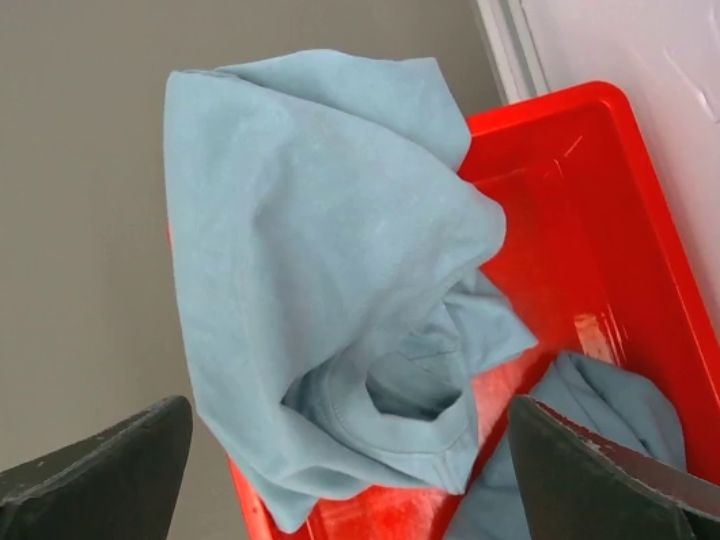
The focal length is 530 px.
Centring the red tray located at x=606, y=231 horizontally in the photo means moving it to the left.
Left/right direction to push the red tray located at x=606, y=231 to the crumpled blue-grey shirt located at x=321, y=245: left.
